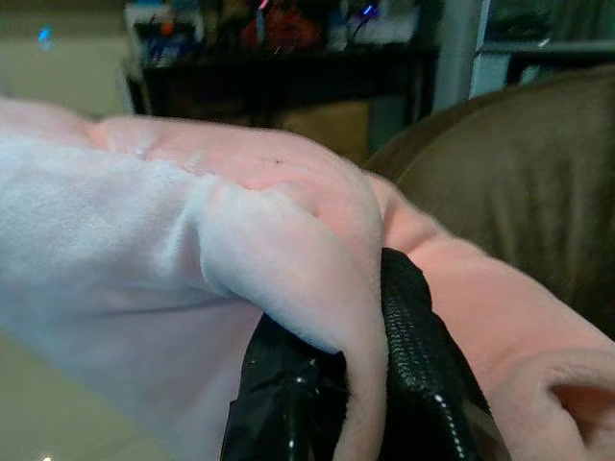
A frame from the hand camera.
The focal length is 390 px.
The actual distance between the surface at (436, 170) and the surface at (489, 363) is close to 0.44m.
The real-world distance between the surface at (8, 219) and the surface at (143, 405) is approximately 0.07m.
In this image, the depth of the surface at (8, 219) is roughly 0.10m.
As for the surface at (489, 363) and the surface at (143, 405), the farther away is the surface at (143, 405).
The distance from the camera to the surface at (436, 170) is 0.49m.
